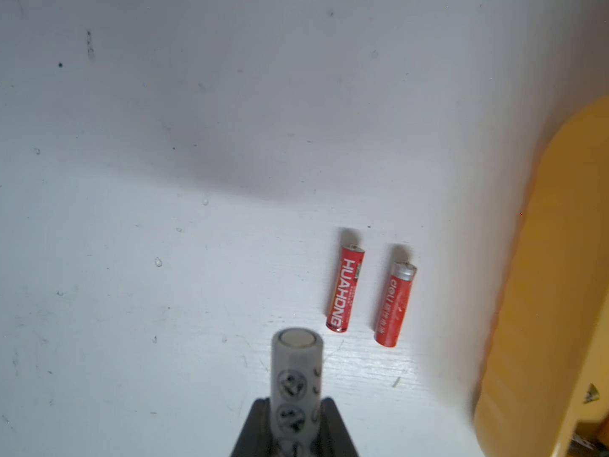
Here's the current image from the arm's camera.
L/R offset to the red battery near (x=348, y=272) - 3 cm right.
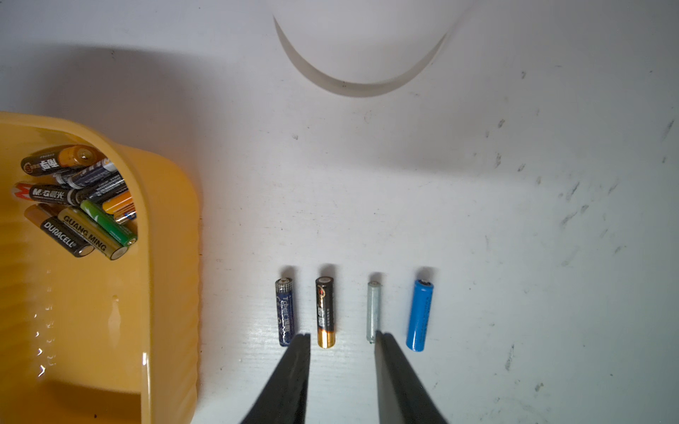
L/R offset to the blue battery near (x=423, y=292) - 6 cm right.
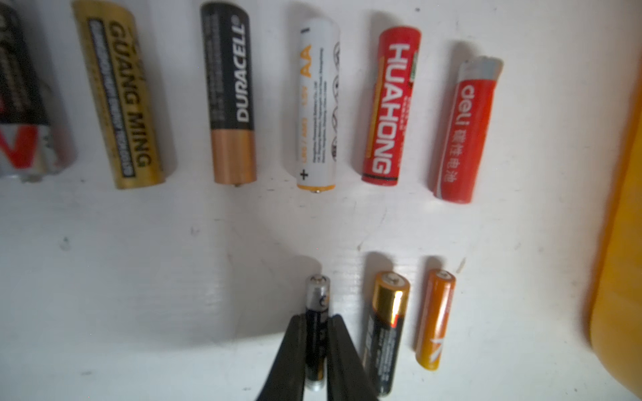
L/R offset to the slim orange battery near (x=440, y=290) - 5 cm right.
